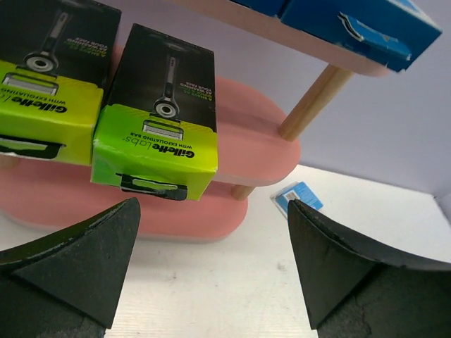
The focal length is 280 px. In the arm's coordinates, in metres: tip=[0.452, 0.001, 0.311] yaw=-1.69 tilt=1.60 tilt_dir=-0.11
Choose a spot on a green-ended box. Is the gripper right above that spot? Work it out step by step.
Green-ended box: pixel (156, 137)
Spot straight below the gripper: (135, 322)
Offset right in the image ~ -0.038 m (as if seen from straight overhead; perspective puts the point's pixel right of the landing spot)
Offset up in the image ~ 0.086 m
Image right, in the arm's axes = (cos(yaw), sin(yaw)) = (cos(-1.69), sin(-1.69)) = (-0.119, -0.993)
Image up, in the arm's axes = (-sin(yaw), cos(yaw)) = (0.993, -0.119)
Move = offset right * image right + offset up * image up = -0.038 * (-0.119, -0.993) + 0.086 * (0.993, -0.119) = (0.090, 0.027) m
Target = tip + move = (0.452, 0.001) + (0.090, 0.027) = (0.542, 0.028) m
Length of the move = sqrt(0.090**2 + 0.027**2) = 0.094 m
Lined up (within 0.02 m)? 0.094 >= 0.02, so no
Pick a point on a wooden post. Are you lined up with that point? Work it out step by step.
Wooden post: pixel (332, 79)
Spot straight below the gripper: (135, 322)
Offset right in the image ~ 0.134 m
Offset up in the image ~ 0.202 m
Image right, in the arm's axes = (cos(yaw), sin(yaw)) = (cos(-1.69), sin(-1.69)) = (-0.119, -0.993)
Image up, in the arm's axes = (-sin(yaw), cos(yaw)) = (0.993, -0.119)
Move = offset right * image right + offset up * image up = 0.134 * (-0.119, -0.993) + 0.202 * (0.993, -0.119) = (0.185, -0.157) m
Target = tip + move = (0.452, 0.001) + (0.185, -0.157) = (0.637, -0.156) m
Length of the move = sqrt(0.185**2 + (-0.157)**2) = 0.243 m
Lined up (within 0.02 m)? 0.243 >= 0.02, so no
